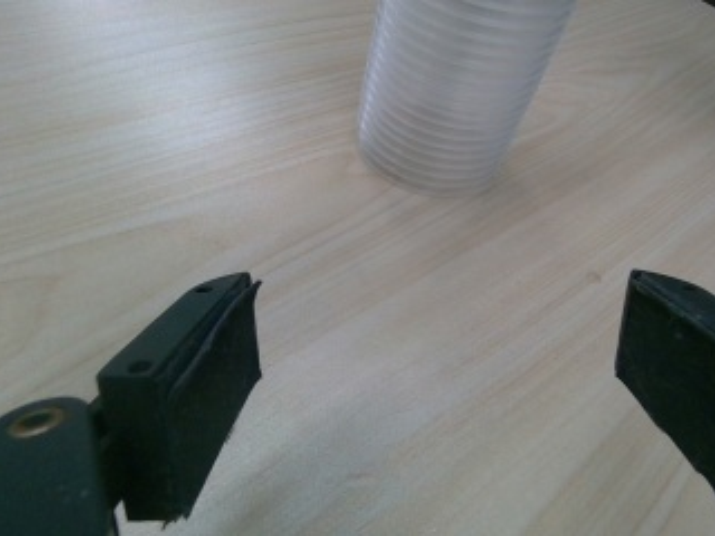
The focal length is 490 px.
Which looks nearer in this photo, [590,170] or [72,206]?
[72,206]

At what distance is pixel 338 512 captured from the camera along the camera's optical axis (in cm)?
13.0

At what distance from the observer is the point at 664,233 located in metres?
0.220

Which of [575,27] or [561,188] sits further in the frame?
[575,27]

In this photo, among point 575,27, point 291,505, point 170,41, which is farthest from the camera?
point 575,27

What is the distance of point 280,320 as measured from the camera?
164mm

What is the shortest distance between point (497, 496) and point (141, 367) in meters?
0.112

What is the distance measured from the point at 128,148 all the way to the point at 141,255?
0.188 feet

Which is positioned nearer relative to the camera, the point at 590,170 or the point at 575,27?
the point at 590,170

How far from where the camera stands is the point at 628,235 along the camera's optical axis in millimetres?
215

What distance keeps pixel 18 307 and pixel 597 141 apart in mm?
270

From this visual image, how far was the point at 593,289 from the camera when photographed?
0.192m

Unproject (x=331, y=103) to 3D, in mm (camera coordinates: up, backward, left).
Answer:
(82, -242, 12)

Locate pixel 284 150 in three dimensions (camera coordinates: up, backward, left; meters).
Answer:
(0.052, -0.216, 0.031)

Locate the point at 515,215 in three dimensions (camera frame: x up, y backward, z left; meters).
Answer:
(0.023, -0.212, -0.070)

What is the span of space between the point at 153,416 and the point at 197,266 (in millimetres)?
111

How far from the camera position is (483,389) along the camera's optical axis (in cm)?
15.8

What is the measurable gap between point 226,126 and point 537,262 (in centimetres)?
14.8

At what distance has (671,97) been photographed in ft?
1.002

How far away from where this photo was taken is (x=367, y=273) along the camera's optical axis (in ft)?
0.594

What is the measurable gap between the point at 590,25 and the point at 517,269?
0.887ft

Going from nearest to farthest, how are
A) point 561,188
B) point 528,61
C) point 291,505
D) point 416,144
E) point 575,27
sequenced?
1. point 291,505
2. point 528,61
3. point 416,144
4. point 561,188
5. point 575,27

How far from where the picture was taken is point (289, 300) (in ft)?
0.555
